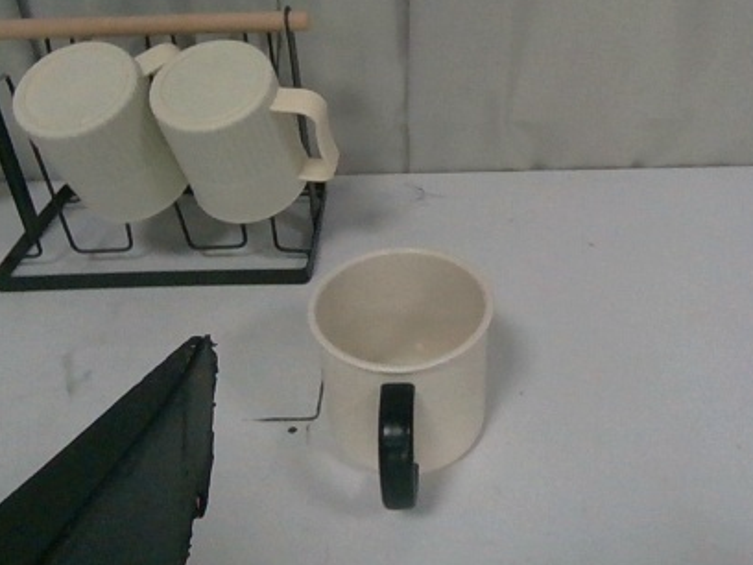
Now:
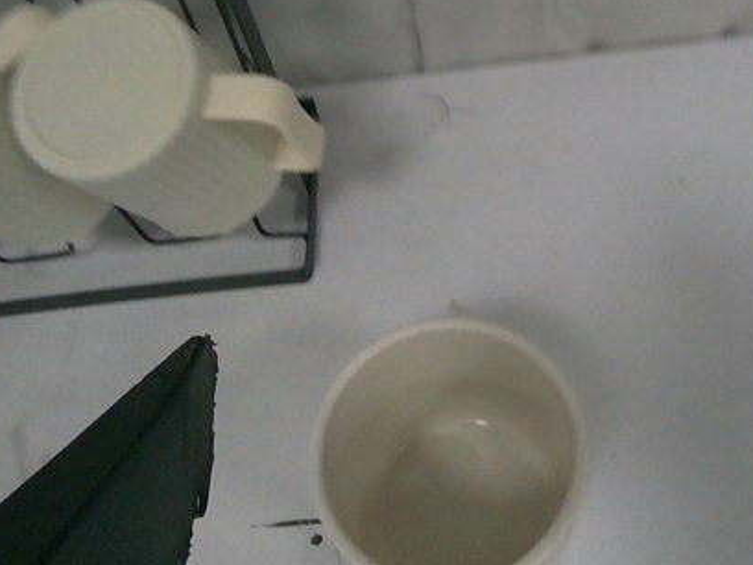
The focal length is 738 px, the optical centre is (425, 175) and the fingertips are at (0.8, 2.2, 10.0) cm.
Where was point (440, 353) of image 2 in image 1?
[403, 281]
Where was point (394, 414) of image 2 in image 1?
[363, 332]
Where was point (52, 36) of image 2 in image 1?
[183, 56]
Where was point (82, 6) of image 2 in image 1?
[203, 44]
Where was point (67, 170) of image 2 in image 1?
[178, 126]
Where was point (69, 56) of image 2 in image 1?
[193, 65]
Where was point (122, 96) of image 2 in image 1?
[222, 89]
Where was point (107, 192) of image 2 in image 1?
[197, 150]
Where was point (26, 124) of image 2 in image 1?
[158, 97]
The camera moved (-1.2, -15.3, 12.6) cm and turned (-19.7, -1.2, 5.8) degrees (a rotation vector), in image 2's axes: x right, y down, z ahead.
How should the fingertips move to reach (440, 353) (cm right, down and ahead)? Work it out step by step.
Match in image 1: (403, 281)
Lens distortion: small
Corrected for the turn = (403, 281) rotated by (19.7, 1.2, -5.8) degrees = (416, 26)
Shift in y = 26 - 353 = -327 px
Pixels from centre = 26 - 175 = -149 px
Depth = (focal length × move down - pixels from centre × move ahead) / shift = (738 × (-15.3) - (-149) × 12.6) / (-327) = (-11291.4 - (-1877.4)) / (-327) = -9414 / (-327) = 28.8 cm
Right of the camera = (x - centre x) × depth / focal length = (440 - 425) × 28.8 / 738 = 0.6 cm
Down from the camera = (y - centre y) × depth / focal length = (353 - 175) × 28.8 / 738 = 6.9 cm
Offset = (right, down, depth) - fingertips = (0.6, 6.9, 28.8) - (0.8, 2.2, 10.0) = (-0.2, 4.7, 18.8) cm
If I closed now, would that point be between the fingertips? no
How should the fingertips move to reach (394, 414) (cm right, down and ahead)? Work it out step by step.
Match in image 1: (363, 332)
Lens distortion: small
Corrected for the turn = (363, 332) rotated by (19.7, 1.2, -5.8) degrees = (383, 80)
Shift in y = 80 - 414 = -334 px
Pixels from centre = 80 - 175 = -95 px
Depth = (focal length × move down - pixels from centre × move ahead) / shift = (738 × (-15.3) - (-95) × 12.6) / (-334) = (-11291.4 - (-1197)) / (-334) = -10094.4 / (-334) = 30.2 cm
Right of the camera = (x - centre x) × depth / focal length = (394 - 425) × 30.2 / 738 = -1.3 cm
Down from the camera = (y - centre y) × depth / focal length = (414 - 175) × 30.2 / 738 = 9.8 cm
Offset = (right, down, depth) - fingertips = (-1.3, 9.8, 30.2) - (0.8, 2.2, 10.0) = (-2.1, 7.6, 20.2) cm
If I closed now, would that point be between the fingertips? no
